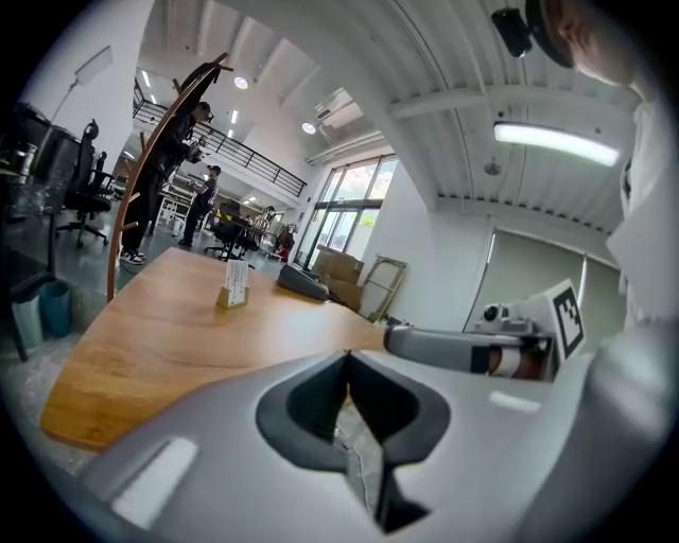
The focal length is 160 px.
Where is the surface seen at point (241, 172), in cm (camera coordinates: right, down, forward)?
(-352.1, -348.2, 454.5)

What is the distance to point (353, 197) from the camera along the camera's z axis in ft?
15.44

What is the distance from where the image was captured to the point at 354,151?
4.57 metres

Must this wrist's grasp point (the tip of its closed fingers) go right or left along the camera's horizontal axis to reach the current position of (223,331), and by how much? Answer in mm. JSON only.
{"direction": "left", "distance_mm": 284}

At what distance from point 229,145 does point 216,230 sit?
4514 millimetres

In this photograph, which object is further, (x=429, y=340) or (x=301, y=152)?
(x=301, y=152)

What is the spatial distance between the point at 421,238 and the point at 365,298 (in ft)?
5.15

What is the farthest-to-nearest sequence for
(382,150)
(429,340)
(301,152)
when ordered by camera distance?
(301,152) → (382,150) → (429,340)

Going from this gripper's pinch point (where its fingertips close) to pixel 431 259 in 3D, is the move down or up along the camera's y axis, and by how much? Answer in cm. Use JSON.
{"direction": "up", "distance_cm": 26.5}

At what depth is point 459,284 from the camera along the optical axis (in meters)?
2.19

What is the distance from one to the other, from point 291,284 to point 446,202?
3.05m

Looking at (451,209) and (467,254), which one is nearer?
(467,254)

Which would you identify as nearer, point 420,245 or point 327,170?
point 420,245

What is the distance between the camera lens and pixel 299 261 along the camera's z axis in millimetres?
5585

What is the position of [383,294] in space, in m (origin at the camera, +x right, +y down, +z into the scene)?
(0.763, 0.421, 2.867)

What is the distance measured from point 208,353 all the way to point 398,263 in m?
2.99

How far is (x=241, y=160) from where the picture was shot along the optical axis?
4.52 m

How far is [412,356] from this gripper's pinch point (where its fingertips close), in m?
0.04

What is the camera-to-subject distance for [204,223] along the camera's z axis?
4.49 metres

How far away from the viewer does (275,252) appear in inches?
214.90

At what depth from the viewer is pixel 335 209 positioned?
5.06 m

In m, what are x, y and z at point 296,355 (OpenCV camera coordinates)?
(-0.110, 0.206, 0.355)

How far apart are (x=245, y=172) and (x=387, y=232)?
5.32m

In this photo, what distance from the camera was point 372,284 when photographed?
310.6cm

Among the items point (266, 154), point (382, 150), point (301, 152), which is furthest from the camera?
point (301, 152)

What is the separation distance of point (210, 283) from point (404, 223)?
3.26 m

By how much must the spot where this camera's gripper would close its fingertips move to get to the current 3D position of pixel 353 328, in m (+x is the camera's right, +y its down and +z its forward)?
(0.046, 0.203, 0.585)
